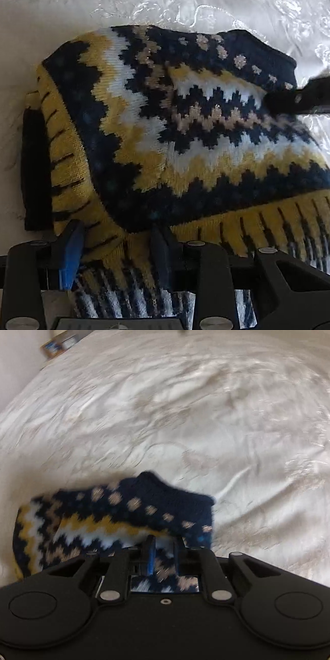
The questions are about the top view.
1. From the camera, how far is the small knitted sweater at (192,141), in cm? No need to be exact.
Around 18 cm
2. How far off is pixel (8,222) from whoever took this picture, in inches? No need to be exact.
Around 6 in
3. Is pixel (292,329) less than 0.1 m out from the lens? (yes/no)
Yes
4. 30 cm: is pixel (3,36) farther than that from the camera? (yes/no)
No
